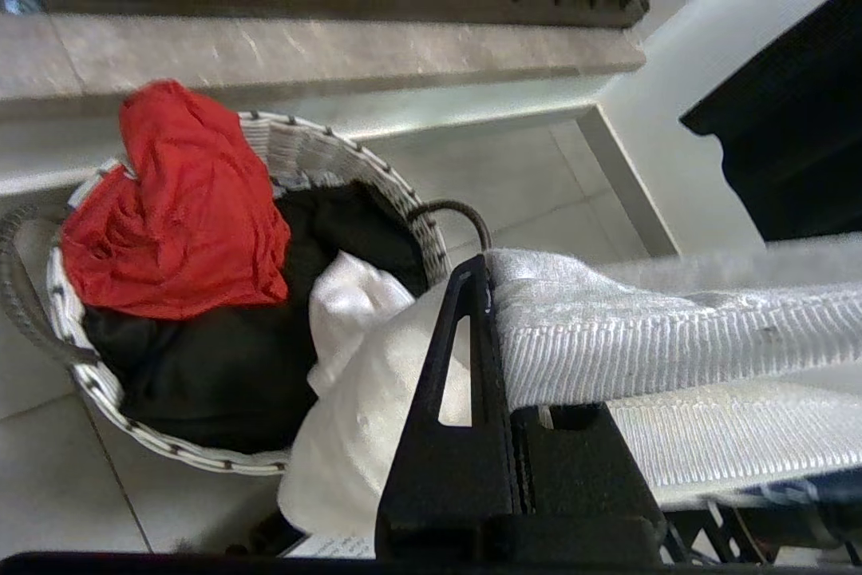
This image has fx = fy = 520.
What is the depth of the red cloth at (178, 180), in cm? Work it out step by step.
Physical size ≈ 21.0 cm
Edge pixels: (171, 318), (183, 86)
Apparent size = √((183 - 171)² + (318 - 86)²) = 232 px
Distance = focal length · physical size / apparent size = 520 · 21.0 / 232 = 47.1 cm
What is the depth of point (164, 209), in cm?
43.8
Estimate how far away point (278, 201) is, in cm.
57.0
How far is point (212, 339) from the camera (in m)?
0.450
